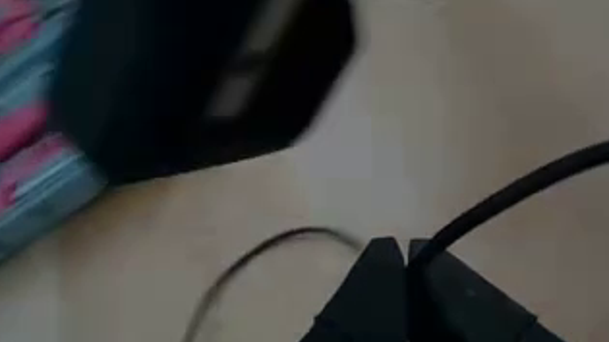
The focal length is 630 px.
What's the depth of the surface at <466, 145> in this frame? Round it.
Looks like 23cm.
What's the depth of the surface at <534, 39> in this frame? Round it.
Looks like 24cm.
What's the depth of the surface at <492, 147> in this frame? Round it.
Looks like 22cm.
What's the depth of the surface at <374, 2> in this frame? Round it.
Looks like 29cm.
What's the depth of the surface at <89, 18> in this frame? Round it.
Looks like 10cm.
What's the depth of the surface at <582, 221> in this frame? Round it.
Looks like 20cm.
